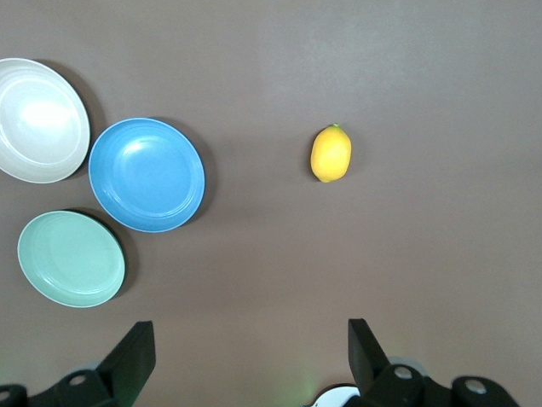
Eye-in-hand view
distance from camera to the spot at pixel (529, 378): 665 mm
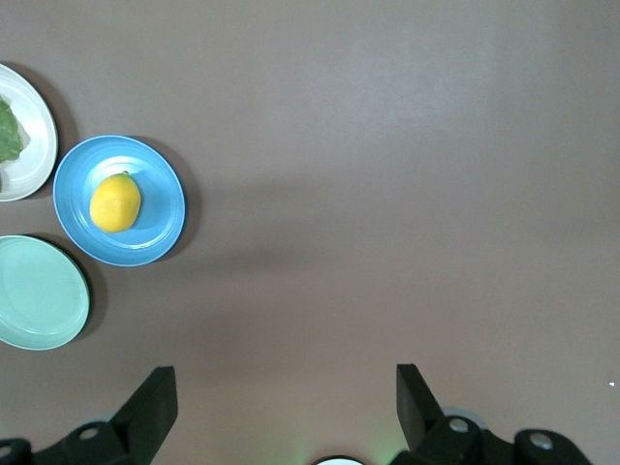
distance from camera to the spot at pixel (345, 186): 561 mm
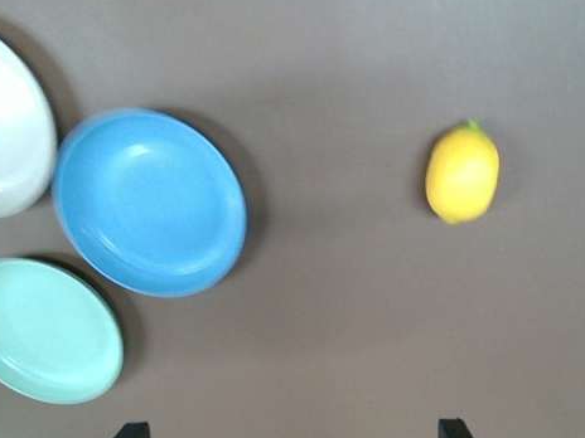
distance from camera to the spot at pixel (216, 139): 501 mm
